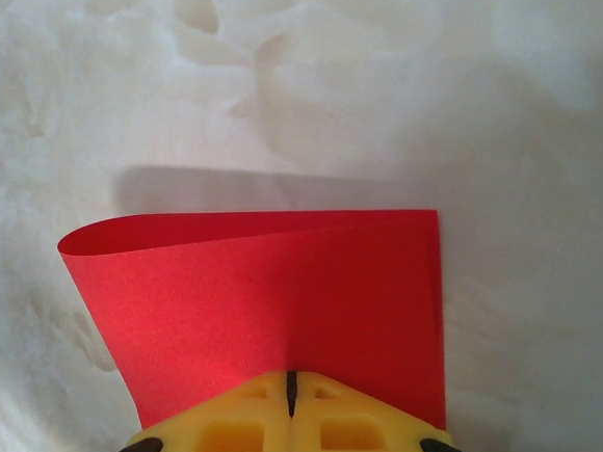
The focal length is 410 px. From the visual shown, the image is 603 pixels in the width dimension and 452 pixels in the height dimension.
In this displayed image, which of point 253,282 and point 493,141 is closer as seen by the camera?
point 493,141

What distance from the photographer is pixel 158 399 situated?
11.9 centimetres

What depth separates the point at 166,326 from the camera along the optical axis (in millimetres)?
108

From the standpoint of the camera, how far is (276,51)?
8.1 centimetres

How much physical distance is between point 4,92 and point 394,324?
159mm

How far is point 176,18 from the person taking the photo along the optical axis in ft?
0.307

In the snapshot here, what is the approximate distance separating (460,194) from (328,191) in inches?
0.96

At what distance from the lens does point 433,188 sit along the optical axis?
0.226ft

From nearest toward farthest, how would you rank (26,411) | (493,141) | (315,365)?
(493,141), (315,365), (26,411)

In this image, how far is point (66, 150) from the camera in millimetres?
131

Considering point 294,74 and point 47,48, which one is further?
point 47,48

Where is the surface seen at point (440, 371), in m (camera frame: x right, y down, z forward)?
(0.025, 0.027, 0.074)

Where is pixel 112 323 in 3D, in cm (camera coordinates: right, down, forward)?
(-5.7, 2.9, 12.0)

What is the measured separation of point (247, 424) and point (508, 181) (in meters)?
0.058

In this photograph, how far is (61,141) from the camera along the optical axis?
13.1cm

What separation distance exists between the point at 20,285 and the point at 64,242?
0.074 metres

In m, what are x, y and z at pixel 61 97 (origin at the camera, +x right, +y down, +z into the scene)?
(-0.075, -0.040, 0.127)

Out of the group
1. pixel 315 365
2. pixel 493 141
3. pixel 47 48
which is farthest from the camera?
pixel 47 48

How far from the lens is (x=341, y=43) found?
7.3cm

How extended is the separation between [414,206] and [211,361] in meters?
0.066

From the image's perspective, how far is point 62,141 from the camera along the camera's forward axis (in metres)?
0.131

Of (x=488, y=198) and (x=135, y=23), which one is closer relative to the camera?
(x=488, y=198)

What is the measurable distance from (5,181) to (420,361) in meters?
0.171
